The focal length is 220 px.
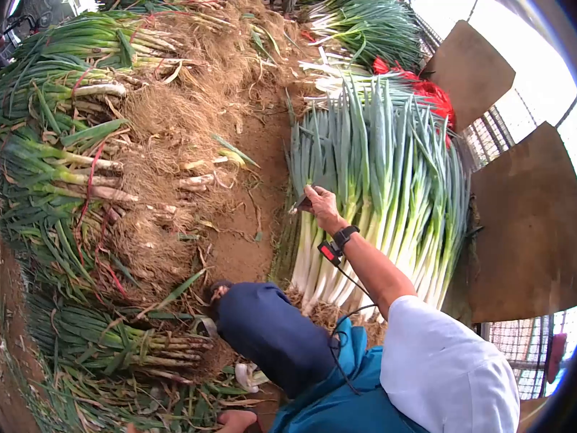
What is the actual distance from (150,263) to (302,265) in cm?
52.2

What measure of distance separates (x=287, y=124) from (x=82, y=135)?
917mm

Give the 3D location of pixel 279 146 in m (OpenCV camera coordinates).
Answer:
(-0.039, -0.320, 0.984)

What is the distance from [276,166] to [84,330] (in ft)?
3.52

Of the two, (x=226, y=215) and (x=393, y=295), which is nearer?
(x=393, y=295)

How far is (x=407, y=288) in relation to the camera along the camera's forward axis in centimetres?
35.8

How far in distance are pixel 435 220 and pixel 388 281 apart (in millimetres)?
524

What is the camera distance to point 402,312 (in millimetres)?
288

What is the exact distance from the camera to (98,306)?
61.4 cm

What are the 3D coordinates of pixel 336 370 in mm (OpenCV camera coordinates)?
(100, 293, 342)

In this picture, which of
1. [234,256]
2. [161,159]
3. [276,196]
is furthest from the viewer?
[276,196]

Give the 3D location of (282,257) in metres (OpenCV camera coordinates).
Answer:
(-0.022, 0.152, 0.810)

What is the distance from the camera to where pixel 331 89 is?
105.5 cm

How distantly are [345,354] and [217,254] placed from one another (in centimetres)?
59.2

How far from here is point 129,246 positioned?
51.5cm

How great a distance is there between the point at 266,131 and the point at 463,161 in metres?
1.38

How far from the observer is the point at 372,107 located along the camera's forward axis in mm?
737

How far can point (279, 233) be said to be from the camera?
0.84 metres

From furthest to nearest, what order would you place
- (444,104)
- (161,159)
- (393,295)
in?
(444,104) > (161,159) > (393,295)

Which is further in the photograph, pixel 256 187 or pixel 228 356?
pixel 256 187

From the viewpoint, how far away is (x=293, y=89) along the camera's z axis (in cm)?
108.6

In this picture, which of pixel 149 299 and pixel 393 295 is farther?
pixel 149 299

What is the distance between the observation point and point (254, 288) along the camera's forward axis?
337 millimetres
